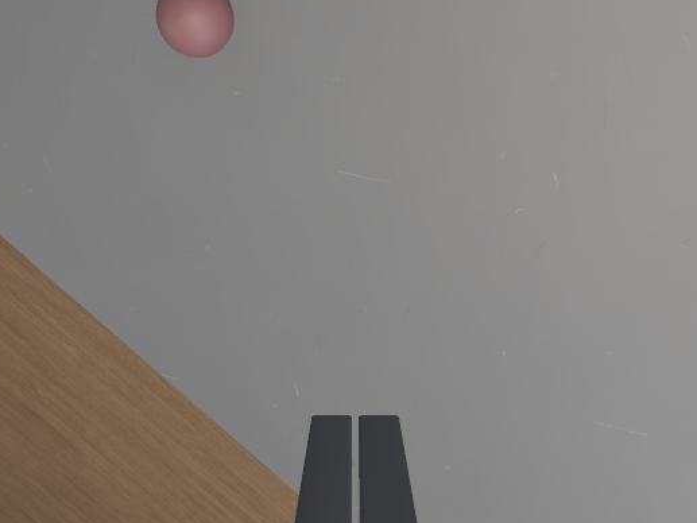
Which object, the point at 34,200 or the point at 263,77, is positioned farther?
the point at 34,200

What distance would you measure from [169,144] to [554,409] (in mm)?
295

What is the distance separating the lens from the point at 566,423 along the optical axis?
1.277 ft

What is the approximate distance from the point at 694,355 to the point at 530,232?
0.120 m

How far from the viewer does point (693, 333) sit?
1.128ft

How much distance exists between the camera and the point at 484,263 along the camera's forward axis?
355 millimetres

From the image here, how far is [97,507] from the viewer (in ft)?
6.161

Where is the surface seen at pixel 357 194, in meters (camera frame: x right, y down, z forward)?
(0.006, -0.040, 0.354)

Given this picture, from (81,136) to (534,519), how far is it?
40.3 cm

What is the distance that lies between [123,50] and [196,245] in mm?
127

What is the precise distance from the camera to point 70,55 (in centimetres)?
35.8

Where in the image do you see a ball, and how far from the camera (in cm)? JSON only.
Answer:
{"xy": [194, 16], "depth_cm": 29.3}

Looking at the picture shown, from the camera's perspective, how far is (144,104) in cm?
36.1

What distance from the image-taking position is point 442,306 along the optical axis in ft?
1.225

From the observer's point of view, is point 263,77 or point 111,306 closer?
point 263,77

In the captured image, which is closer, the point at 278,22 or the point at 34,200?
the point at 278,22

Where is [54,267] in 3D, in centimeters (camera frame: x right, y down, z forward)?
(-21.2, 0.4, 43.2)

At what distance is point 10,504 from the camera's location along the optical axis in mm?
1981
